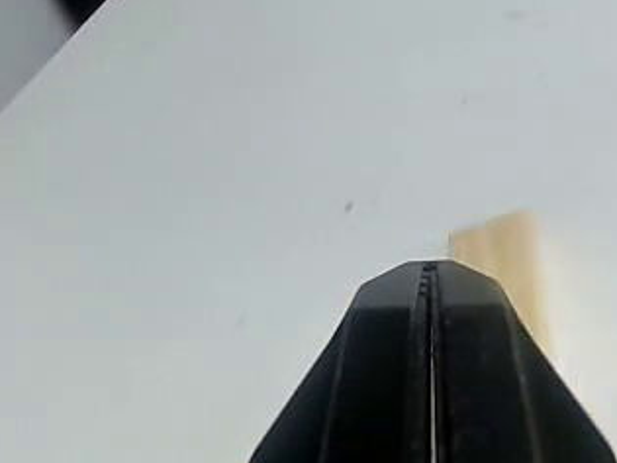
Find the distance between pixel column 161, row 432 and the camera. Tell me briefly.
Depth: 25.5 centimeters.
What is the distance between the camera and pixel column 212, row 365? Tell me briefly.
Somewhere near 26.9 centimeters.
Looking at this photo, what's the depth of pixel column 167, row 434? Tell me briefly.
About 25.3 centimeters.
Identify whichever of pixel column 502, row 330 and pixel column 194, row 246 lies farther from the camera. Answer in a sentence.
Pixel column 194, row 246 is more distant.
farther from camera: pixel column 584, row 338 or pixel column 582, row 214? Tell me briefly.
Pixel column 582, row 214, I'd say.
